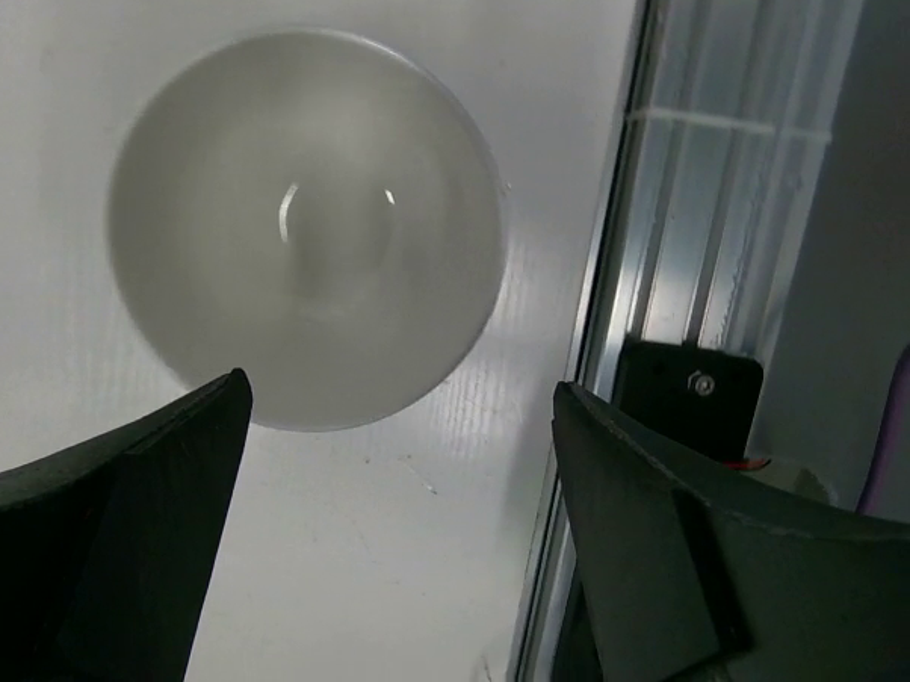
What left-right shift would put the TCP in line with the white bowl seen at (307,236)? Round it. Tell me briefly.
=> Estimate: 0.04 m to the left.
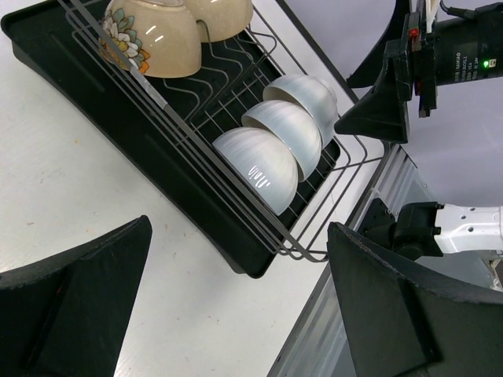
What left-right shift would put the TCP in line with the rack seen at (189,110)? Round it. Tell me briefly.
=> Estimate: 0.07 m to the left.
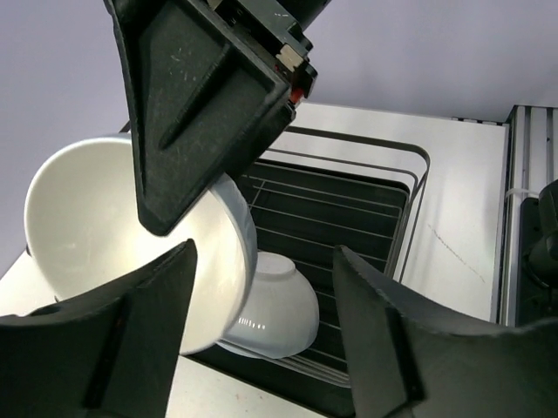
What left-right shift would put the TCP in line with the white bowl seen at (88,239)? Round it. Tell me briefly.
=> Estimate: 0.10 m to the left.
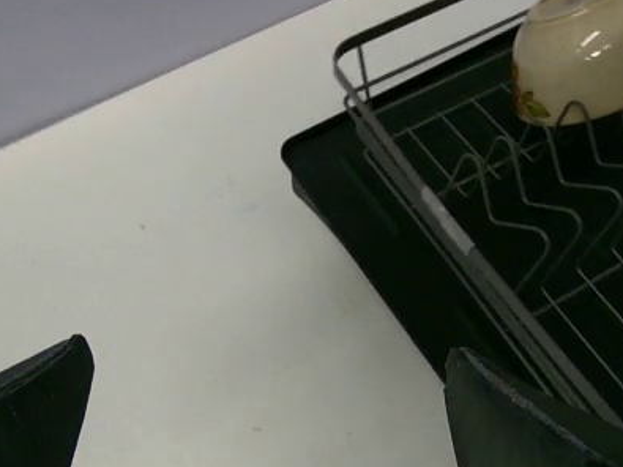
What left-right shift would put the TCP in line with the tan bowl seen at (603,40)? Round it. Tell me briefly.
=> Estimate: 0.20 m to the right.
